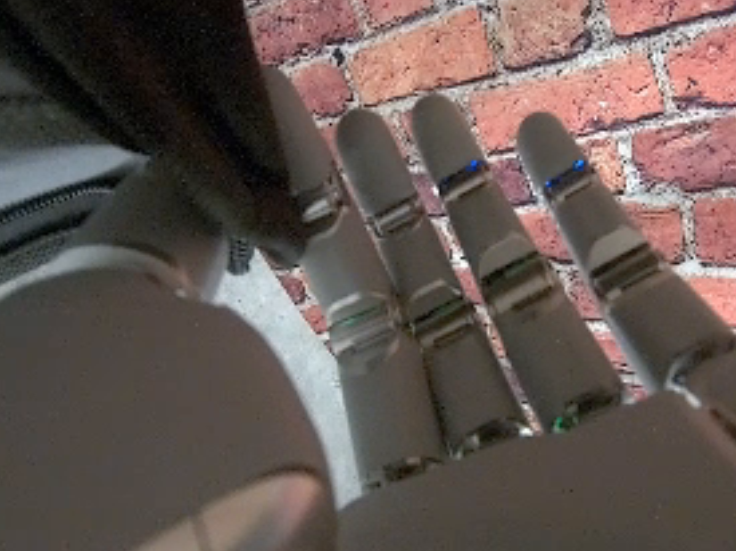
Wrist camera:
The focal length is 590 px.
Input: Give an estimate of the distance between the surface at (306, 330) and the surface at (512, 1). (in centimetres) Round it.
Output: 71 centimetres
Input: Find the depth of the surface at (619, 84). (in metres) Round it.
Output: 0.49 metres
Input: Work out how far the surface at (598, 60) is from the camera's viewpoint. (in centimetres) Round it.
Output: 49 centimetres
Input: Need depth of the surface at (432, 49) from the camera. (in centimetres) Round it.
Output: 59 centimetres
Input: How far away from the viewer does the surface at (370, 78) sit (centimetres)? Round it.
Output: 66 centimetres
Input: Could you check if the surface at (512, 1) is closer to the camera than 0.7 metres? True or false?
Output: True
